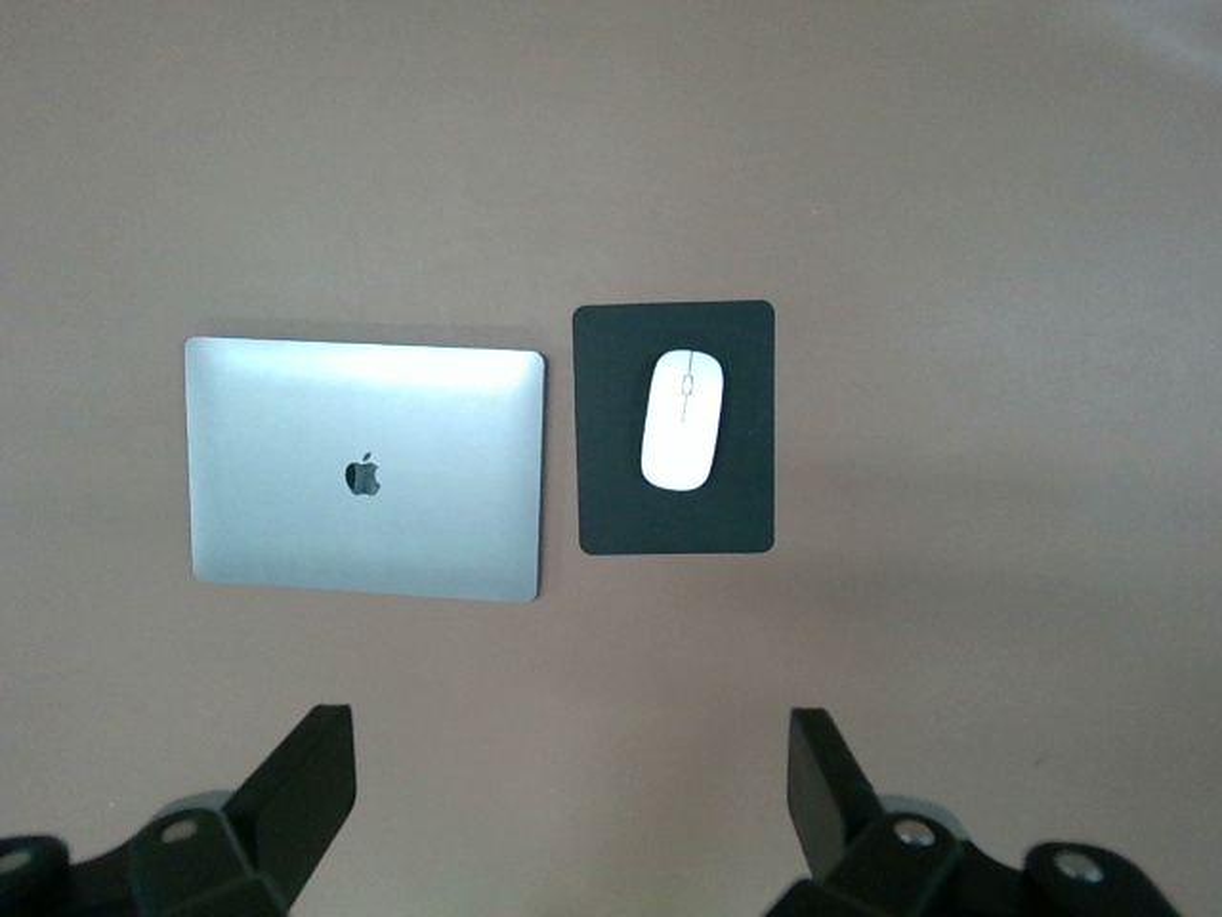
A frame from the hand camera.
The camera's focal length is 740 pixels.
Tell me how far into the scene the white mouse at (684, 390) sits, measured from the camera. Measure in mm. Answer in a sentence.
The camera is separated from the white mouse at (684, 390) by 586 mm.
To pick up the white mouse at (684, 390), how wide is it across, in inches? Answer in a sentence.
Width-wise, the white mouse at (684, 390) comes in at 2.3 in.
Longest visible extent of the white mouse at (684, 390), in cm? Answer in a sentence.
In the real world, the longest dimension of the white mouse at (684, 390) is about 11.3 cm.
